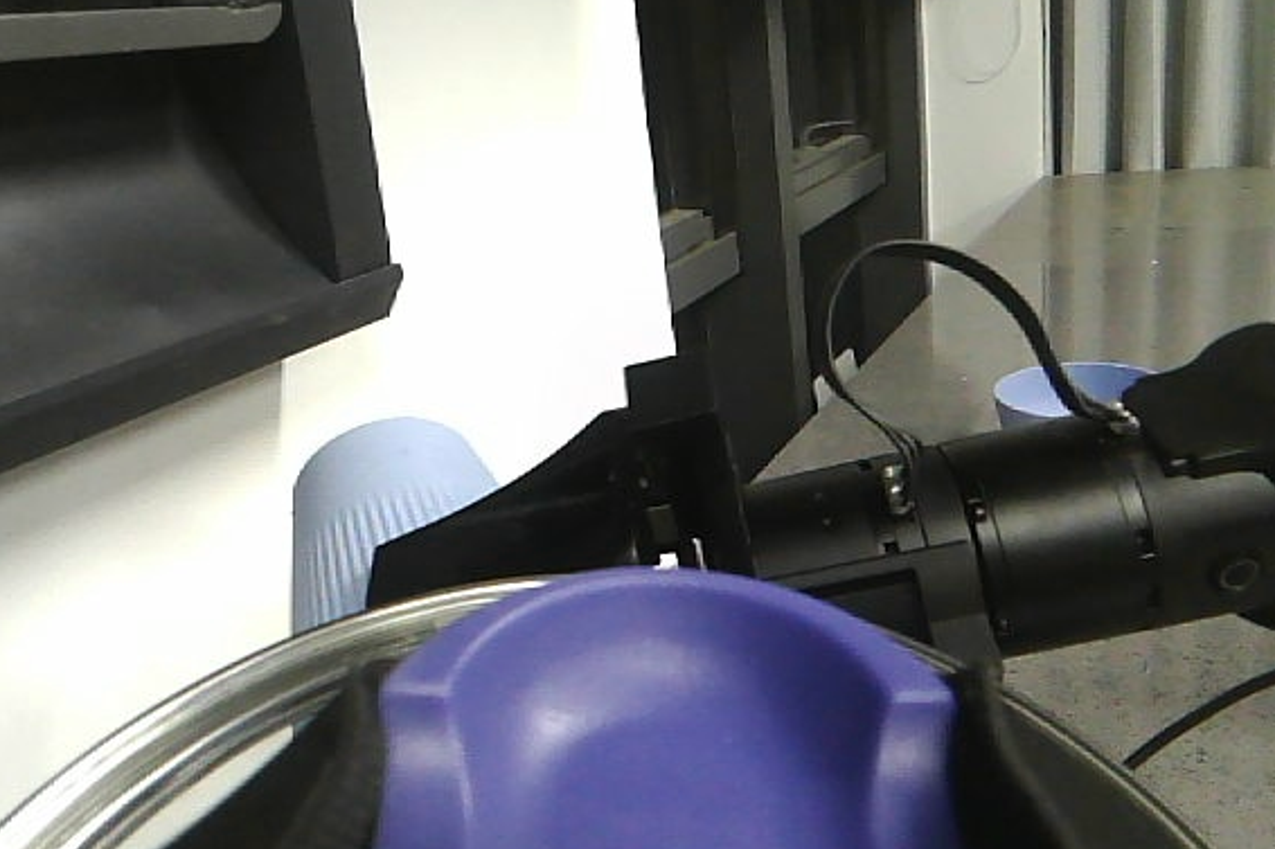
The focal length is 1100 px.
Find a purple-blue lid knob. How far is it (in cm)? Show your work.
Location: (665, 791)
Edges: (386, 792), (949, 792)
Span in pixels = 949 - 386 = 563 px
Actual span ≈ 4.7 cm
Distance = focal length * actual span / span in pixels = 1100 * 4.7 / 563 = 9.2 cm
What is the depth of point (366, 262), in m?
0.47
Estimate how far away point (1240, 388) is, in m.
0.28
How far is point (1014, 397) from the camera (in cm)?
99.5
